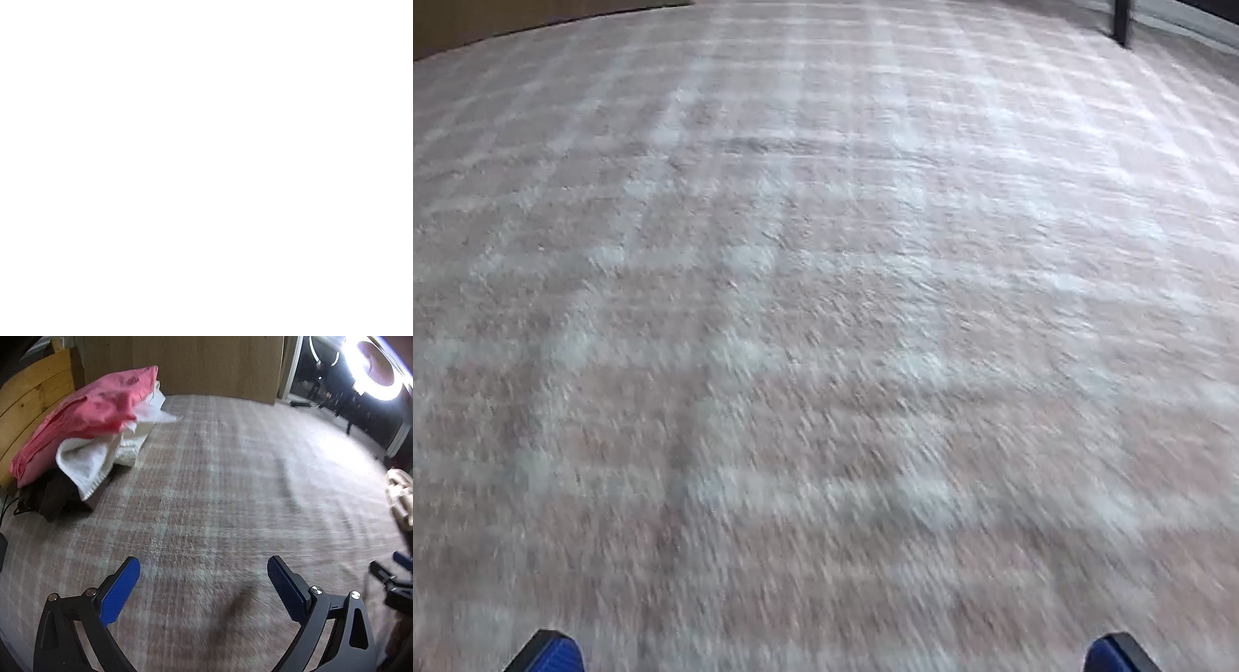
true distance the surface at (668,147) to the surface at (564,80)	119 mm
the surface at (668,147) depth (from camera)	213 mm
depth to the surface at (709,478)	124 mm
